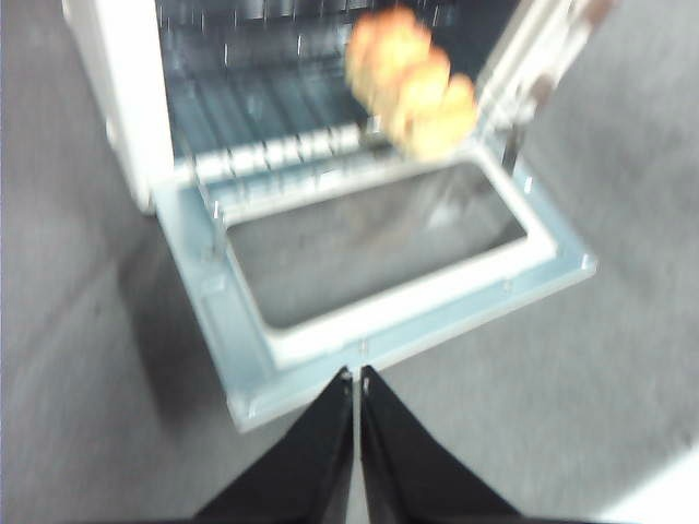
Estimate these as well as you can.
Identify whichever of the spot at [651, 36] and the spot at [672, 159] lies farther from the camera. spot at [651, 36]
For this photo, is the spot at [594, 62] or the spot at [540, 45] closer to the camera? spot at [540, 45]
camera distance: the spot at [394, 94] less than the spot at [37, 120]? yes
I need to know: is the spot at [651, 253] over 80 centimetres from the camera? no
